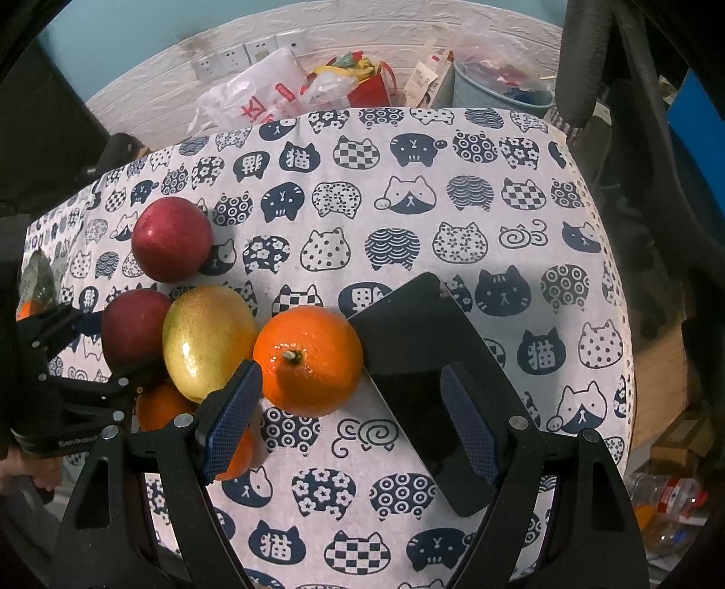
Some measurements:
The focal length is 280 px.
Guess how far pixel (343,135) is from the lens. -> 0.221 metres
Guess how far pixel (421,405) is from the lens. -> 0.159 metres
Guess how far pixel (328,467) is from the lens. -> 0.156 metres
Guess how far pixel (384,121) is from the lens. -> 0.218 metres
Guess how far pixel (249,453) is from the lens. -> 0.143 metres
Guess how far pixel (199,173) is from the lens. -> 0.235 metres
